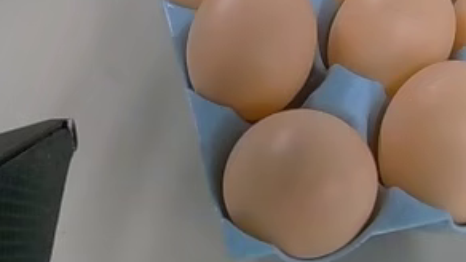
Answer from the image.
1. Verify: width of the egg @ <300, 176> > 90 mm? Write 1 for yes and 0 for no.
0
